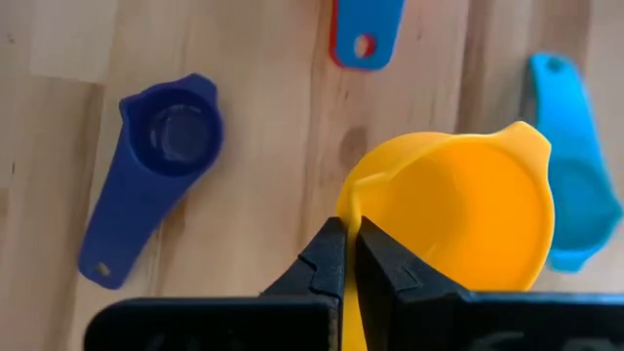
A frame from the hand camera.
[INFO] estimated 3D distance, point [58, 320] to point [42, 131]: 112 millimetres.
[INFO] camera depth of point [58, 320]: 185 millimetres.
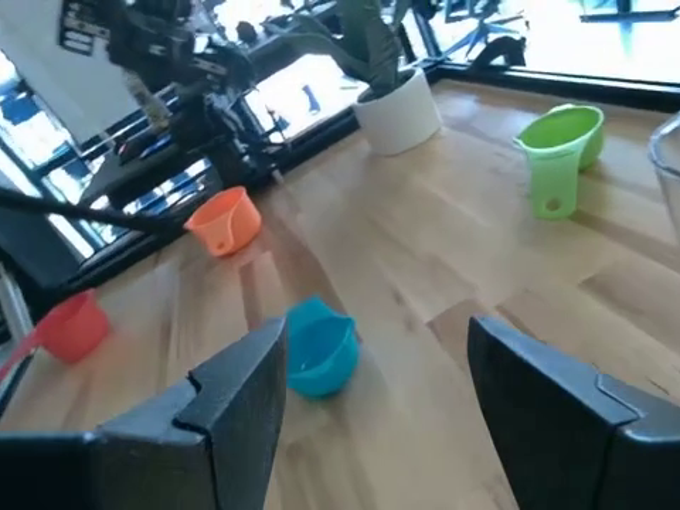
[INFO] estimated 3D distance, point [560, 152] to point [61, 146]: 3780 millimetres.
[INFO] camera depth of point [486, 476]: 223 millimetres.
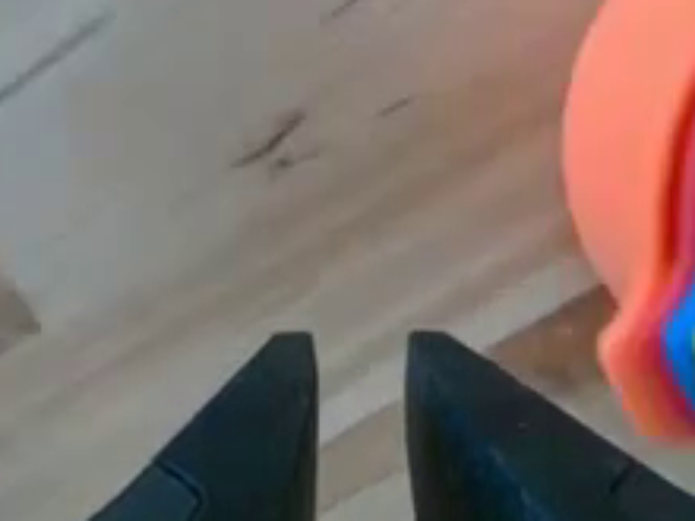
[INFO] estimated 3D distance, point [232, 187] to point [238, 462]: 98 millimetres.
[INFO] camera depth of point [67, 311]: 172 millimetres.
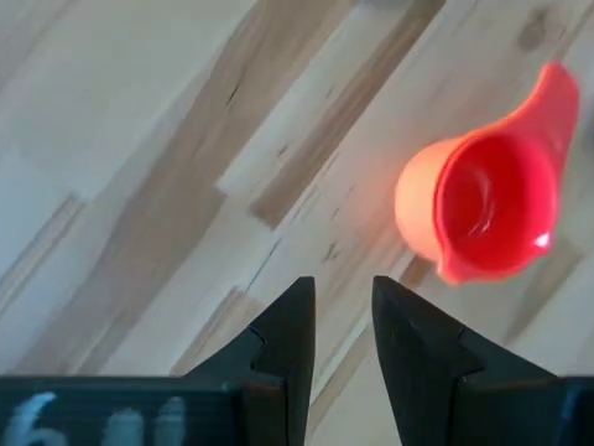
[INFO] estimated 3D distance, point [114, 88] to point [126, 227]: 73 millimetres.
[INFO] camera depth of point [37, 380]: 36 millimetres.
